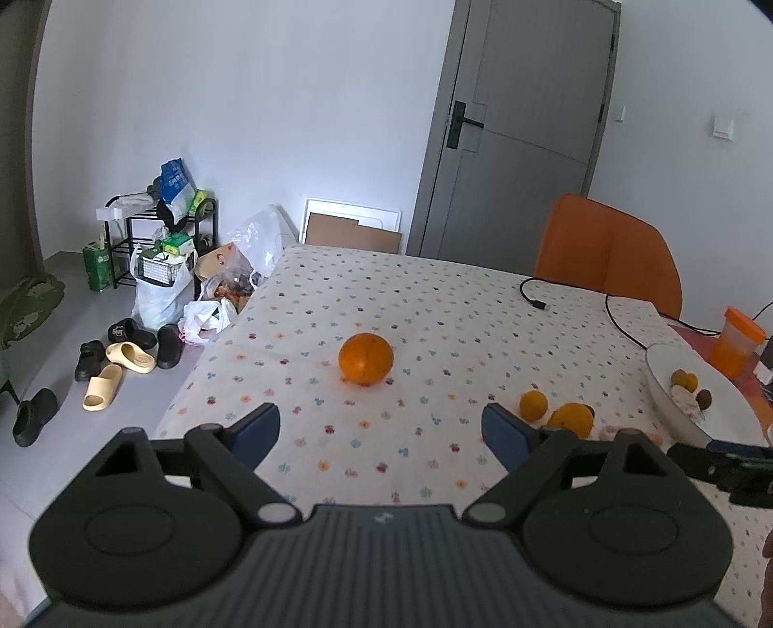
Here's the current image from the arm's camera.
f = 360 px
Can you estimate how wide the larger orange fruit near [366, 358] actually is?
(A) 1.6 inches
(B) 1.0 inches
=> (A) 1.6 inches
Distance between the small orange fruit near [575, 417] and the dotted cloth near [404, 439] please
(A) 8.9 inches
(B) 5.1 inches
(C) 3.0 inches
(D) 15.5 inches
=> (B) 5.1 inches
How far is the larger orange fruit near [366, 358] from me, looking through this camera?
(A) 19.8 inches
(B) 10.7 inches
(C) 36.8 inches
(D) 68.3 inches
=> (B) 10.7 inches
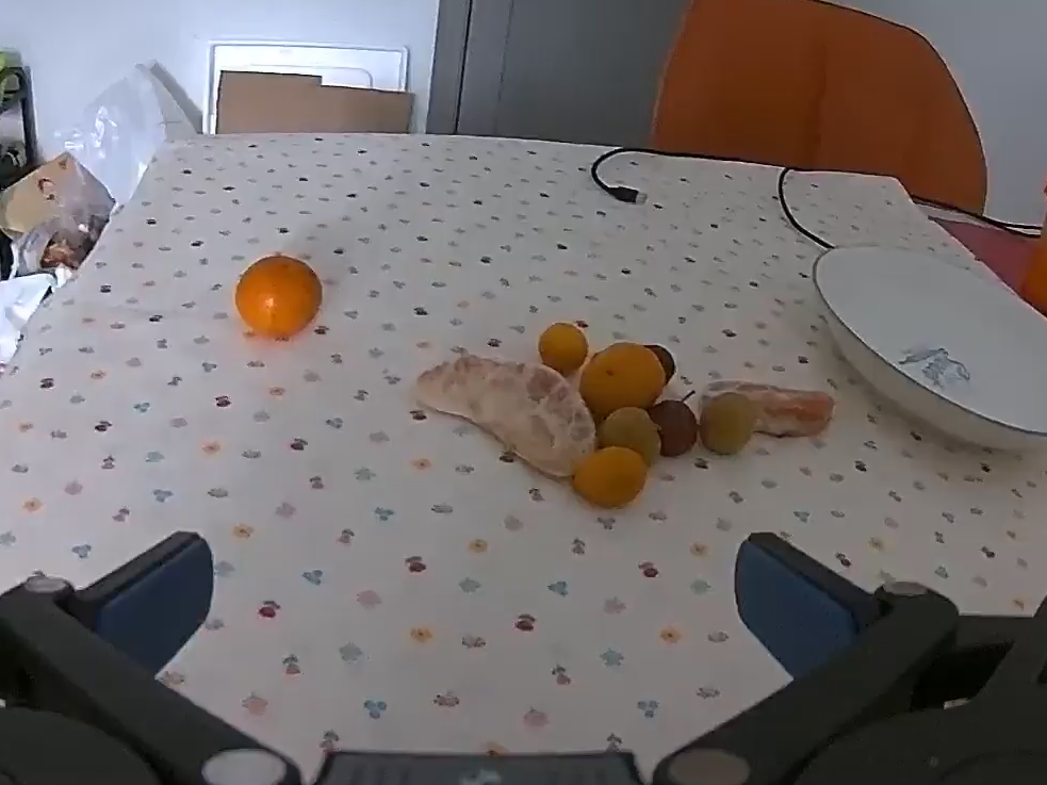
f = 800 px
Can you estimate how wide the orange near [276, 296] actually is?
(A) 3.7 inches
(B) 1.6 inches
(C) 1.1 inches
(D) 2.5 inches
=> (B) 1.6 inches
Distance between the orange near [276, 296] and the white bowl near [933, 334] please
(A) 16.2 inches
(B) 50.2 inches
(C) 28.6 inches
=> (A) 16.2 inches
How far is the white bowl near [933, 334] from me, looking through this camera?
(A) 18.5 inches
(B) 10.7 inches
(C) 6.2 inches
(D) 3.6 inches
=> (A) 18.5 inches
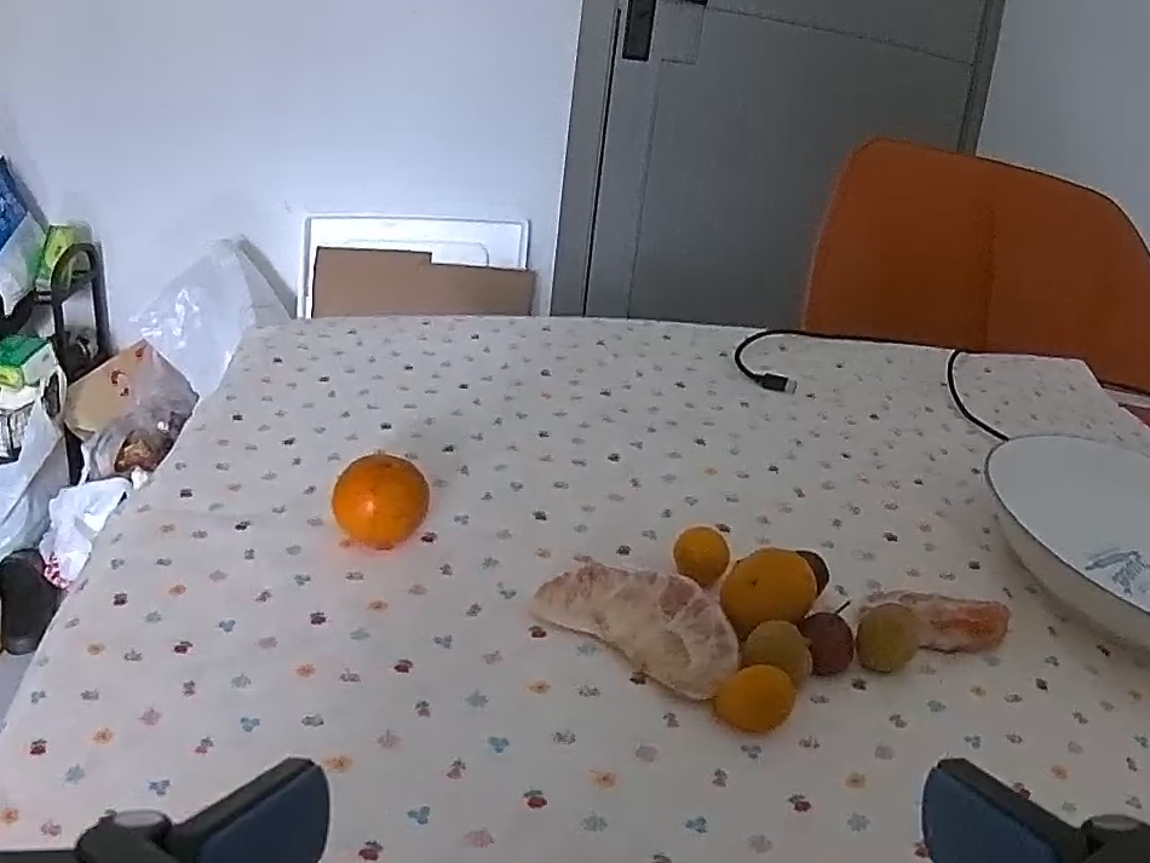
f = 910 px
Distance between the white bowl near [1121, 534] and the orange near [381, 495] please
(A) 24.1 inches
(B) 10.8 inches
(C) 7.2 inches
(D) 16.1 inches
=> (D) 16.1 inches
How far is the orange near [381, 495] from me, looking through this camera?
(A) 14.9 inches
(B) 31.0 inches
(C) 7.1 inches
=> (A) 14.9 inches
